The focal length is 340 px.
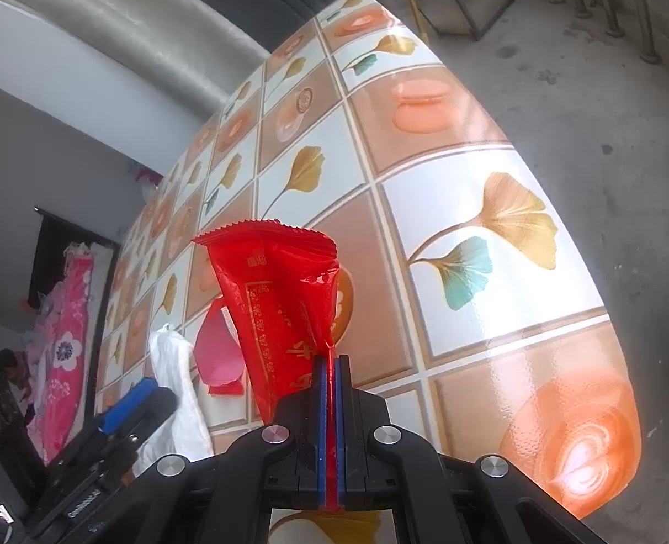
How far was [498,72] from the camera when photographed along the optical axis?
0.72 meters

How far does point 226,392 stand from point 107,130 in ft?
3.43

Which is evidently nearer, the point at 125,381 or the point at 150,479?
the point at 150,479

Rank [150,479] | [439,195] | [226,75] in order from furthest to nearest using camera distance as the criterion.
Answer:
[226,75] > [439,195] > [150,479]

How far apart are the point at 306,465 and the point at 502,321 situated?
0.08 meters

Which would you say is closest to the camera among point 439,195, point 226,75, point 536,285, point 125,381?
point 536,285

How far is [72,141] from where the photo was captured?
4.565ft

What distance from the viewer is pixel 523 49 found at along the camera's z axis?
687mm

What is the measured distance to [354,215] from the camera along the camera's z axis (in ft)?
0.55

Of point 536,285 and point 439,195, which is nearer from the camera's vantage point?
point 536,285

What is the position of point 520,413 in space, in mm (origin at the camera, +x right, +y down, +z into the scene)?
(59, 44, 90)

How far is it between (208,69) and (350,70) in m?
0.71

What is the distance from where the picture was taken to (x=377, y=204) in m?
0.16

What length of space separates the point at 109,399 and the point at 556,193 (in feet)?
2.69

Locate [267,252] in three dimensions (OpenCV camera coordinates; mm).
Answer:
(-24, -7, 119)

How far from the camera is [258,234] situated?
0.388 feet

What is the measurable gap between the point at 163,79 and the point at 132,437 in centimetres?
87.2

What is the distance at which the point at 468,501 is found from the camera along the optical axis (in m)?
0.06

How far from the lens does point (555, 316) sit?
0.10 m

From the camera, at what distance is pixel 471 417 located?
0.10 m

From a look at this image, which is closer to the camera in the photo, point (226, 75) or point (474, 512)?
point (474, 512)

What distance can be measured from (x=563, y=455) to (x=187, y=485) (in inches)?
4.25

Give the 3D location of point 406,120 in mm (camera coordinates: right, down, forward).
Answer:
(40, -86, 177)
